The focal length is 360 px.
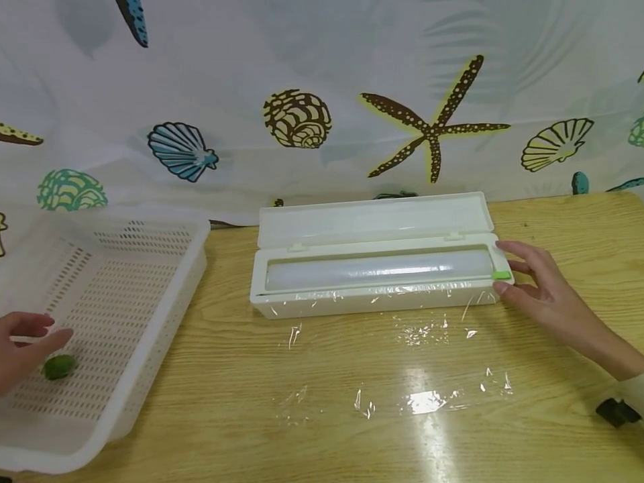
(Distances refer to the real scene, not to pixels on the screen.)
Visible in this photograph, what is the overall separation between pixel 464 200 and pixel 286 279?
11.19 inches

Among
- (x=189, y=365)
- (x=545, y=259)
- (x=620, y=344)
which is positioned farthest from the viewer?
(x=189, y=365)

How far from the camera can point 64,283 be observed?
1.938 feet

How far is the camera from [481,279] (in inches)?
17.85

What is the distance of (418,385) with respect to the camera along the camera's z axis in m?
0.449

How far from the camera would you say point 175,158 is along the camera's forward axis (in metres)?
0.523

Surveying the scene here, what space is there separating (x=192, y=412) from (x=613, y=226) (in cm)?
70.5

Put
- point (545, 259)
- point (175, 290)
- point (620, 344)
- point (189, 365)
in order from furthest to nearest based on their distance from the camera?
point (189, 365) > point (175, 290) > point (545, 259) > point (620, 344)

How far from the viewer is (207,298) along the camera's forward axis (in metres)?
0.564

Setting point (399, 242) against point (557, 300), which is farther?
point (399, 242)

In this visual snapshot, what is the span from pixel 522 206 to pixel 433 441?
443mm

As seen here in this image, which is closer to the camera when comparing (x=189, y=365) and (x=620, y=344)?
(x=620, y=344)

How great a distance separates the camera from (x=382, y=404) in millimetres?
444

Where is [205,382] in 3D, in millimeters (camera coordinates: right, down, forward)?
(-153, 207, 489)

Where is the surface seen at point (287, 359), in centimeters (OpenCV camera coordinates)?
(-4.5, 17.7, 49.0)

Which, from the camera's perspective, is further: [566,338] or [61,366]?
[61,366]

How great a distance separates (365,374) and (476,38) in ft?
1.499

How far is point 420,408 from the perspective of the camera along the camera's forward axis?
1.417 ft

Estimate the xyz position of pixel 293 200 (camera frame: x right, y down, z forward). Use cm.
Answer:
(-4.6, -7.7, 60.9)

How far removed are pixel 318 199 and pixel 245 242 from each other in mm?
153

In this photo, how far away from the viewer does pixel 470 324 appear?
1.583 feet

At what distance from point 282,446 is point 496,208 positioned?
519mm

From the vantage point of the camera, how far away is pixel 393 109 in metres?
0.430
